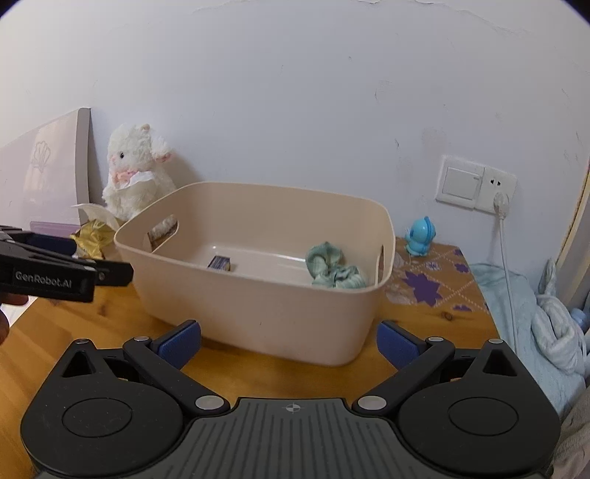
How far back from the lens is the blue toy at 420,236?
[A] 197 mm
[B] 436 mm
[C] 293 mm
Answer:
B
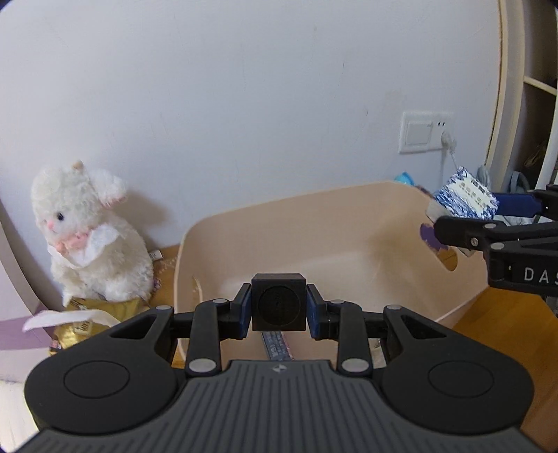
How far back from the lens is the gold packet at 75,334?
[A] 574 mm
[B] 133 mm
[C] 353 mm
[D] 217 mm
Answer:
D
